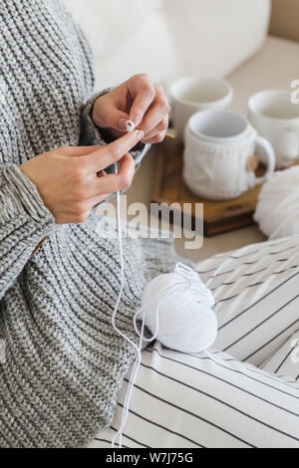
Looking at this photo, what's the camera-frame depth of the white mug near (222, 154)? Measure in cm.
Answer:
~111.4 centimetres.
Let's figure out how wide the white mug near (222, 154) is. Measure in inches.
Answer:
~4.6 inches.
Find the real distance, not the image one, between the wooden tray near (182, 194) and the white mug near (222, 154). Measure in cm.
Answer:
~9.3 centimetres.
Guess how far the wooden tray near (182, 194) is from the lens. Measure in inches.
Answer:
~46.4 inches.
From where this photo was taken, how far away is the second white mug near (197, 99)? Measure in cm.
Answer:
~125.8 centimetres.
